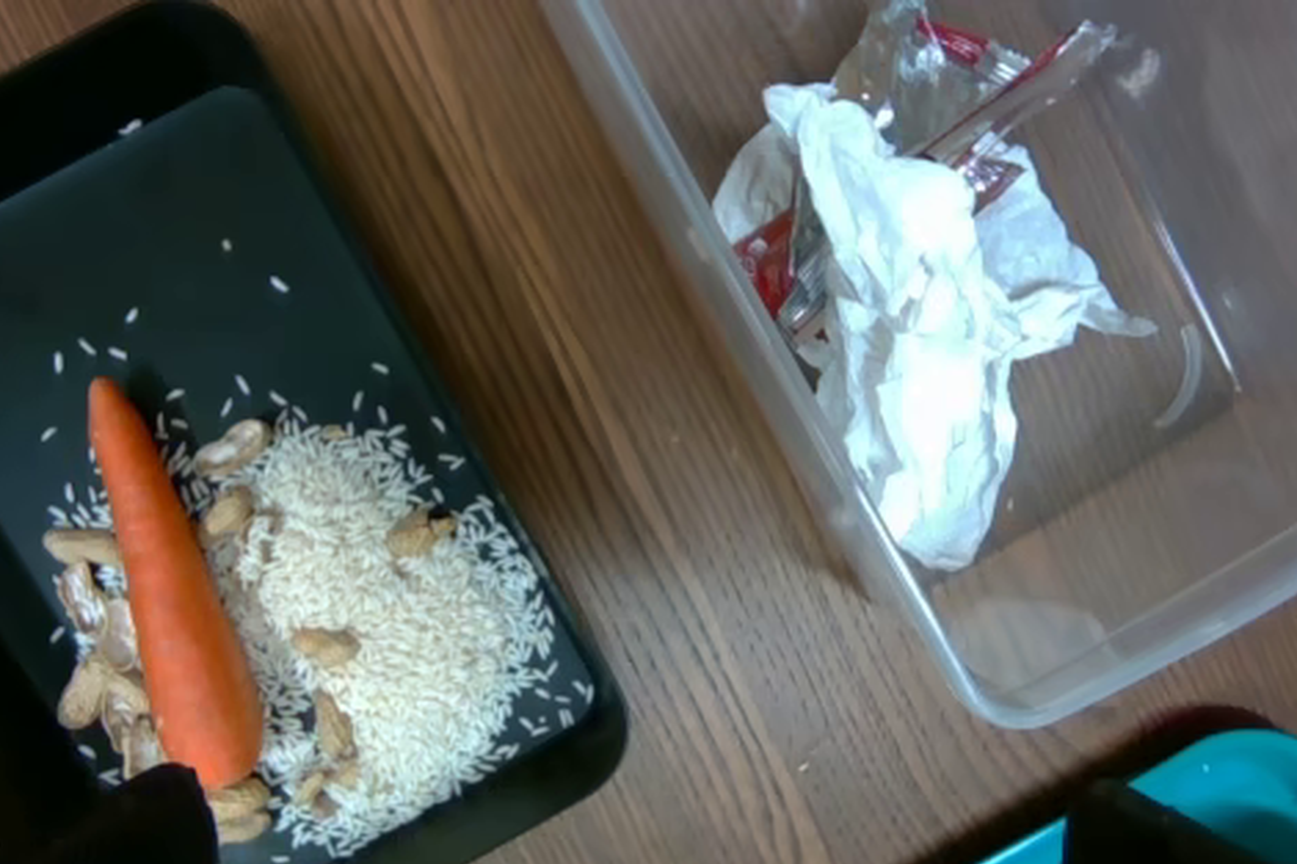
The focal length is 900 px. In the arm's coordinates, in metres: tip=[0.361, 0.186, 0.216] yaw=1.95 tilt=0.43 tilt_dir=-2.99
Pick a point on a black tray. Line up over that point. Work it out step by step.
Black tray: at (34, 216)
Going straight down, the gripper lands at: (576, 569)
Error right in the picture ≈ -0.179 m
Error up in the picture ≈ 0.116 m
Picture right, in the arm's axes = (cos(yaw), sin(yaw)) = (cos(1.95), sin(1.95)) = (-0.370, 0.929)
Picture up, in the arm's axes = (-sin(yaw), cos(yaw)) = (-0.929, -0.370)
Move = error right · picture right + error up · picture up = -0.179 · (-0.370, 0.929) + 0.116 · (-0.929, -0.370) = (-0.042, -0.209) m
Target = tip + move = (0.361, 0.186) + (-0.042, -0.209) = (0.319, -0.023) m
Distance to move = √((-0.042)² + (-0.209)²) = 0.213 m
Lined up before moving (within 0.02 m)? 0.213 ≥ 0.02, so no
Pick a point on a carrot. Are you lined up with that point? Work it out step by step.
Carrot: at (191, 658)
Going straight down, the gripper lands at: (576, 569)
Error right in the picture ≈ -0.121 m
Error up in the picture ≈ -0.025 m
Picture right, in the arm's axes = (cos(yaw), sin(yaw)) = (cos(1.95), sin(1.95)) = (-0.370, 0.929)
Picture up, in the arm's axes = (-sin(yaw), cos(yaw)) = (-0.929, -0.370)
Move = error right · picture right + error up · picture up = -0.121 · (-0.370, 0.929) + (-0.025) · (-0.929, -0.370) = (0.068, -0.103) m
Target = tip + move = (0.361, 0.186) + (0.068, -0.103) = (0.429, 0.083) m
Distance to move = √(0.068² + (-0.103)²) = 0.123 m
Lined up (within 0.02 m)? 0.123 ≥ 0.02, so no
